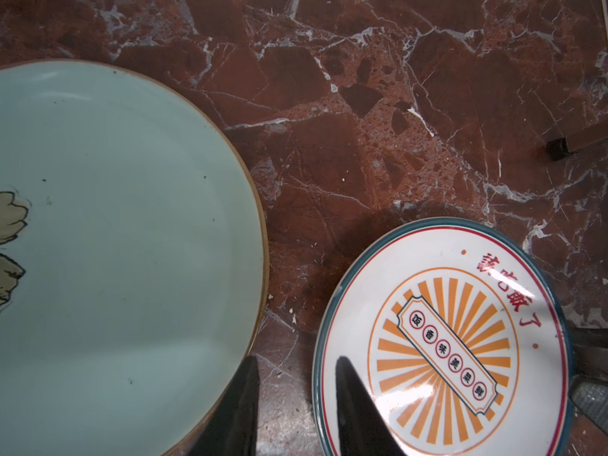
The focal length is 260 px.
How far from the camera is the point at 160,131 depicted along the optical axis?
14.0 cm

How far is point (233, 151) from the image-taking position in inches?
5.51

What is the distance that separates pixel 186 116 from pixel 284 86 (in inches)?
2.80

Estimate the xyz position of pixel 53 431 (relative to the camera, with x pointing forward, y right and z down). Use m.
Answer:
(0.123, -0.122, 0.092)

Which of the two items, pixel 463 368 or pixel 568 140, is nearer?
pixel 463 368

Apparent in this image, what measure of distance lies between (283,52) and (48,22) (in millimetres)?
142

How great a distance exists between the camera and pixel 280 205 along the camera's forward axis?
0.547 feet

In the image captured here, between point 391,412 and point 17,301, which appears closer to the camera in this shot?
point 17,301

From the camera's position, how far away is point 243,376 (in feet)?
0.271

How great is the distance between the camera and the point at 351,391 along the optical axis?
0.076m

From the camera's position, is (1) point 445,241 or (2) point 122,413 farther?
(1) point 445,241

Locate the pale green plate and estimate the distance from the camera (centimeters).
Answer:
(115,237), 14.0 centimeters

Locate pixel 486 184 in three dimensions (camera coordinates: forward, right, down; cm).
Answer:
(19.9, 14.1, -3.2)

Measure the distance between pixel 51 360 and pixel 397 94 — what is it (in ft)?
0.853

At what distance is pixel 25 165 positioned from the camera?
133 millimetres

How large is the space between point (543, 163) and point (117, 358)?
1.067 feet

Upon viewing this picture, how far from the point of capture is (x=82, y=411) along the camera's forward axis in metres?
0.128

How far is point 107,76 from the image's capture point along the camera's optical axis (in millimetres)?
131
